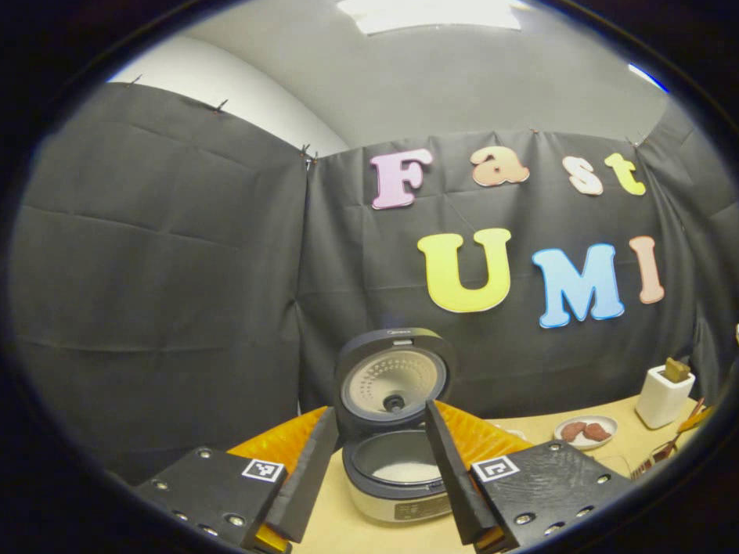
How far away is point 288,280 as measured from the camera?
1073 mm

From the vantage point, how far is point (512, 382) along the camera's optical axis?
0.727 m

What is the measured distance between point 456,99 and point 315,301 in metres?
2.485

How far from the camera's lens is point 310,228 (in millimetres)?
1161

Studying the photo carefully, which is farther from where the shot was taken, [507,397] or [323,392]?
[323,392]

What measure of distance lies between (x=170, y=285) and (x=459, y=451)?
85.6 centimetres

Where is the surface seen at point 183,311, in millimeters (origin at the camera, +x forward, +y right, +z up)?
(635, -600, -119)

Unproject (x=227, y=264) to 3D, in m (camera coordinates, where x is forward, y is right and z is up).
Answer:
(0.820, -0.527, 0.057)

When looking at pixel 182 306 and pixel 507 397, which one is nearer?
pixel 182 306

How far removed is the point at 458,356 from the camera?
0.822m

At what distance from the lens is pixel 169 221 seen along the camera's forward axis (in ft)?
2.028

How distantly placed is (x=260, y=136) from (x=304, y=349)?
1.222 metres

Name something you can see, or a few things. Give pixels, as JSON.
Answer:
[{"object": "plate", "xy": [589, 444]}, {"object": "toaster", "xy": [663, 394]}, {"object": "rice cooker", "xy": [395, 477]}]

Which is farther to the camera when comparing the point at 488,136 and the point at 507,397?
the point at 488,136

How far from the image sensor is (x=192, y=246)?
69.6 centimetres

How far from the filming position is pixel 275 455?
0.267 feet

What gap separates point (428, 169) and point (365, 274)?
0.623 metres

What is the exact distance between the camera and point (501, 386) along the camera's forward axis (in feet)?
2.424
